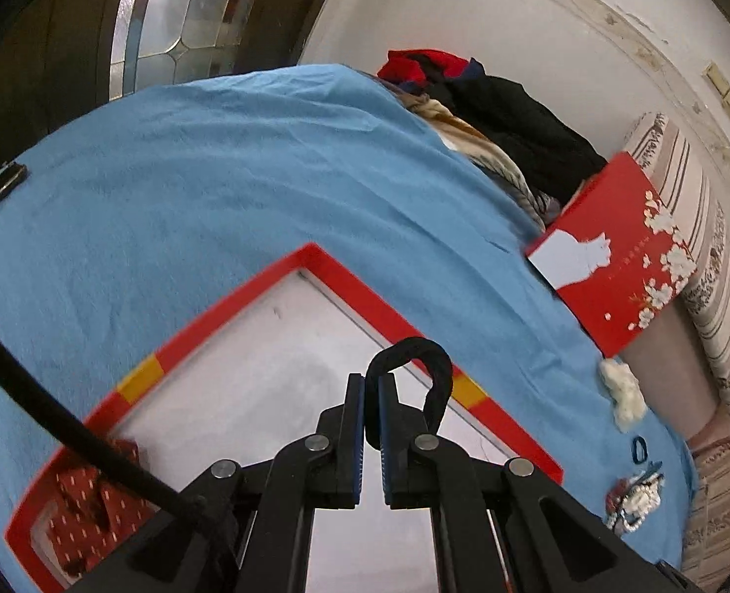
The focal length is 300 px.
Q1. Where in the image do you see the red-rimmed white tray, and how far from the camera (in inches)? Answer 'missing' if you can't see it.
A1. 384,314, 7 inches

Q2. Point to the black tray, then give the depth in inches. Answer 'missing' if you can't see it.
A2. missing

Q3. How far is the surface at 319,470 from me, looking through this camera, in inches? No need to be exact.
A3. 3 inches

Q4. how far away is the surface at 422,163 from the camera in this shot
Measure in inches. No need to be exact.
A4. 15 inches

